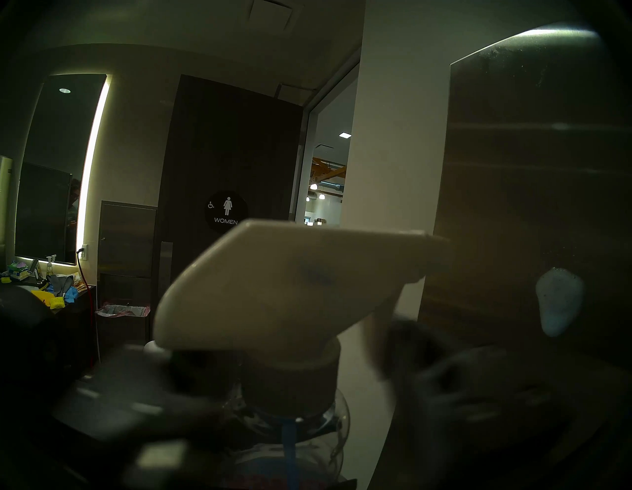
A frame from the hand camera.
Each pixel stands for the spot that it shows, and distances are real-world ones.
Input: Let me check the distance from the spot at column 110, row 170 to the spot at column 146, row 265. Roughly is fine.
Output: 0.7 metres
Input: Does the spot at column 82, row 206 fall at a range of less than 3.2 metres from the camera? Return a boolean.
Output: True
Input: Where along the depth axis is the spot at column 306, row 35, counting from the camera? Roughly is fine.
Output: 1.3 metres
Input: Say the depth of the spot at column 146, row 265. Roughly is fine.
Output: 1.6 metres
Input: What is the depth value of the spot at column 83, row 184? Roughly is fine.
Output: 1.4 metres
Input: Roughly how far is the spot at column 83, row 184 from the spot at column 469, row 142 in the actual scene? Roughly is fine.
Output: 2.2 metres
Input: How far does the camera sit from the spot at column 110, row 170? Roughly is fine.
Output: 1.5 metres
